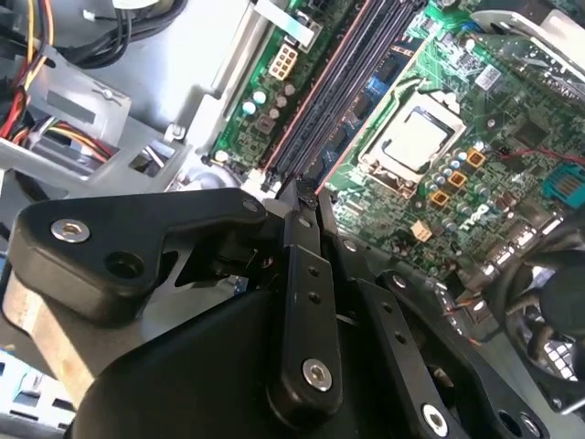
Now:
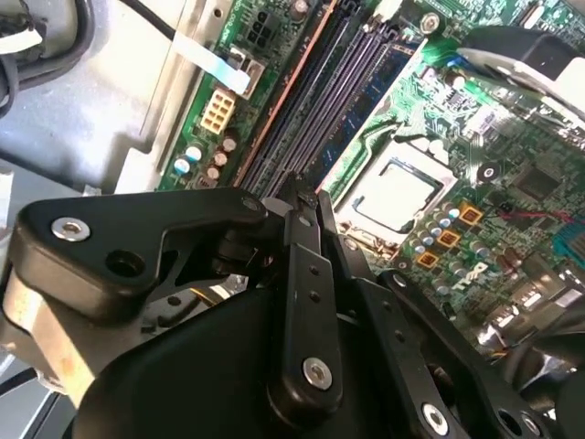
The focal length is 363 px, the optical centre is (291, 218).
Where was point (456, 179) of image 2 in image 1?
[465, 127]
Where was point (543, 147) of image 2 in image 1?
[535, 102]
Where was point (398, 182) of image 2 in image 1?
[419, 128]
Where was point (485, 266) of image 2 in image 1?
[487, 208]
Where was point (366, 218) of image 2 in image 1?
[392, 159]
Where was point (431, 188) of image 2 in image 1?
[445, 134]
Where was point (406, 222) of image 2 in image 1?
[423, 164]
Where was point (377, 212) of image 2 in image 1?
[401, 154]
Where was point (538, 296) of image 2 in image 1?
[530, 235]
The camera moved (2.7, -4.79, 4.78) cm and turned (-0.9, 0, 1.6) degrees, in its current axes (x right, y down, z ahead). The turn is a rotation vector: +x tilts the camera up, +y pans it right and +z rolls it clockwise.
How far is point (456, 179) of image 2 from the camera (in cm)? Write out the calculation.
Match in image 1: (465, 127)
Lens distortion: small
Without the rotation = (465, 127) rotated by (0.9, 0, -1.6) degrees = (463, 116)
Disparity in y = 116 − 179 = -63 px
Pixels from centre = 116 − 218 = -102 px
Depth = (focal length × move down − pixels from centre × move ahead) ÷ disparity = (363 × (-4.79) − (-102) × 4.78) ÷ (-63) = (-1738.77 − (-487.56)) ÷ (-63) = -1251.21 ÷ (-63) = 19.9 cm
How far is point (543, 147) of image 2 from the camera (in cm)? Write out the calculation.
Match in image 1: (535, 102)
Lens distortion: small
Without the rotation = (535, 102) rotated by (0.9, 0, -1.6) degrees = (533, 89)
Disparity in y = 89 − 147 = -58 px
Pixels from centre = 89 − 218 = -129 px
Depth = (focal length × move down − pixels from centre × move ahead) ÷ disparity = (363 × (-4.79) − (-129) × 4.78) ÷ (-58) = (-1738.77 − (-616.62)) ÷ (-58) = -1122.15 ÷ (-58) = 19.3 cm
